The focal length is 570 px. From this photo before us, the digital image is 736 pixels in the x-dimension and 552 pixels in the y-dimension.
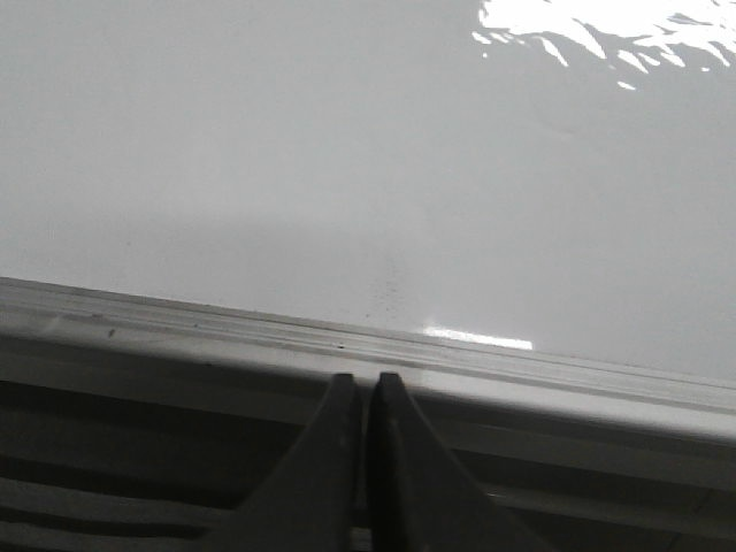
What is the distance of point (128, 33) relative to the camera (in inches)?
8.27

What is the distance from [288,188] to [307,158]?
13mm

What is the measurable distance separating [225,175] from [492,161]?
0.095m

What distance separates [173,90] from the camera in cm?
20.7

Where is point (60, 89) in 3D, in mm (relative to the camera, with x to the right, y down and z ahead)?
(-113, -60, 210)

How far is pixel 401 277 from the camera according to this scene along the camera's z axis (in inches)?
7.76

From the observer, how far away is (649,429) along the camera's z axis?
0.186m

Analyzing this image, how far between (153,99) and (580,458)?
0.193 meters

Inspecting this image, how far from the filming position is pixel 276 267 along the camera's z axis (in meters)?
0.200

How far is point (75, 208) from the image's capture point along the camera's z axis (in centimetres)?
20.5

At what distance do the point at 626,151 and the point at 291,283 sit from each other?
12.4 cm

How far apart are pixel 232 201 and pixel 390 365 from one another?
8.0cm

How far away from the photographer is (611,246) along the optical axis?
0.193m

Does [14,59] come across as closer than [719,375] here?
No

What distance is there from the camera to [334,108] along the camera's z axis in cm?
20.4

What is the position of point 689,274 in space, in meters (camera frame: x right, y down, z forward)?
(0.107, 0.007, 0.191)

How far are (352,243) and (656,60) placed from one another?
123 mm

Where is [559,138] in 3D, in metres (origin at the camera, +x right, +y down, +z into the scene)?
(0.066, -0.040, 0.198)

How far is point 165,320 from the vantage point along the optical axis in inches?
7.85
